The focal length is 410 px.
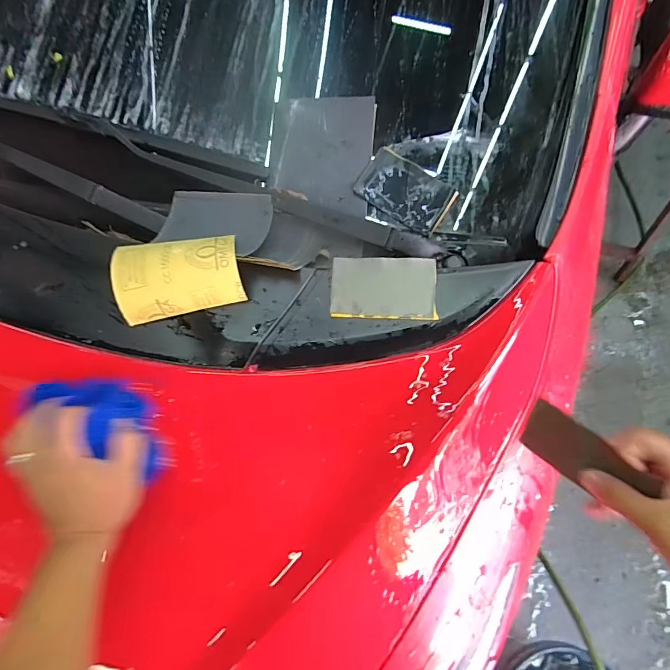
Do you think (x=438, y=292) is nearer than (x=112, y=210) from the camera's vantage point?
Yes

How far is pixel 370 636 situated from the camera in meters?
0.427

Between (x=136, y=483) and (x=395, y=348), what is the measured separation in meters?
0.300

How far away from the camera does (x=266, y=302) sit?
1.556 ft

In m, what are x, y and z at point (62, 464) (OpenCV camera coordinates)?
(-0.257, 0.122, 0.387)

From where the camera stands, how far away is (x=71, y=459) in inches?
15.38

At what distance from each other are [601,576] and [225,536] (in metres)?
1.225

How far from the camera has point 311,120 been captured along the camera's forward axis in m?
0.546

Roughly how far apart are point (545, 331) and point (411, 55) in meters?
0.397

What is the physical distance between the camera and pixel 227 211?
0.539 metres

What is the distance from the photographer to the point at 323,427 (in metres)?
0.448

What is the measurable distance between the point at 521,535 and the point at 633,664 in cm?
103.6

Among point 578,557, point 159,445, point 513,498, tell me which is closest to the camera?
point 159,445

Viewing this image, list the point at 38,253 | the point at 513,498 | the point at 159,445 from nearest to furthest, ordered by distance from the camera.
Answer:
the point at 159,445, the point at 513,498, the point at 38,253

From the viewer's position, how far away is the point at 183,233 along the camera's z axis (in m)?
0.538

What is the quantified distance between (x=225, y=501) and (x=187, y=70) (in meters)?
0.591

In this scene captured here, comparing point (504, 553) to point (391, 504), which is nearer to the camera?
point (391, 504)

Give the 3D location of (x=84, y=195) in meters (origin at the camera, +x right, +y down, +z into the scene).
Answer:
(-0.345, -0.193, 0.566)

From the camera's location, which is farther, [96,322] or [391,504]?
[96,322]

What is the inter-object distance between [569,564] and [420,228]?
1.166 meters

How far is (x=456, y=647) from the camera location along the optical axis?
17.75 inches

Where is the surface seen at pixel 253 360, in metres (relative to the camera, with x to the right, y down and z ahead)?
(-0.090, 0.028, 0.456)

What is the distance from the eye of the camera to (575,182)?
1.558 ft
